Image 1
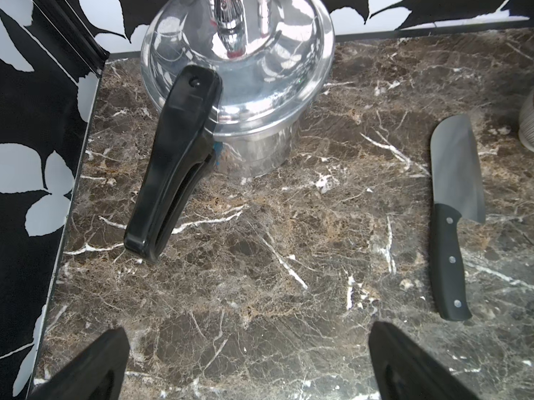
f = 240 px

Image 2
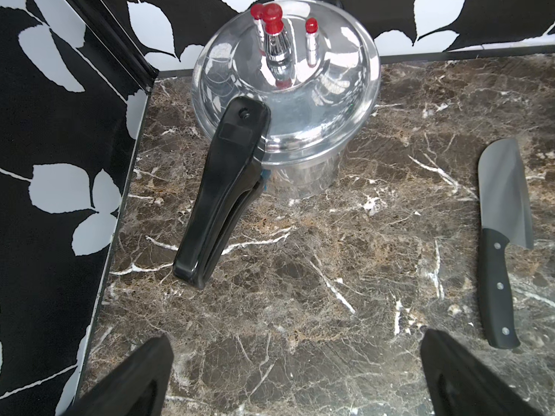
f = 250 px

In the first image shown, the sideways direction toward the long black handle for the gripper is left.
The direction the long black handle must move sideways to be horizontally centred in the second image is left.
